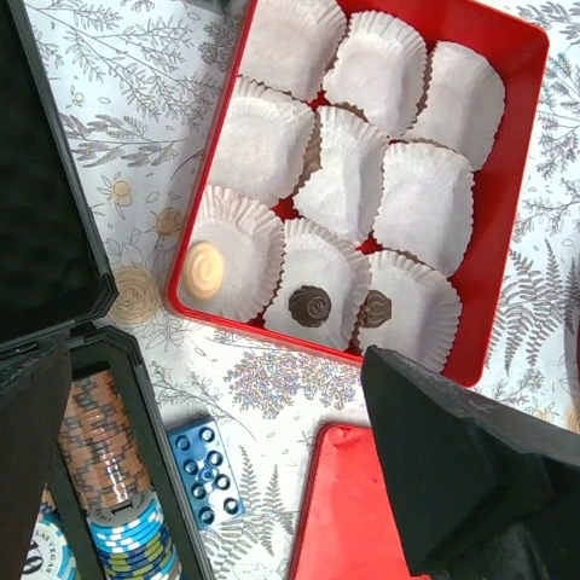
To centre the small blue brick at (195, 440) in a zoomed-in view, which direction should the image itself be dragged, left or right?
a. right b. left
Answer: a. right
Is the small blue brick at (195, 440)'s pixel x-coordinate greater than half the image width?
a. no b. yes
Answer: a. no
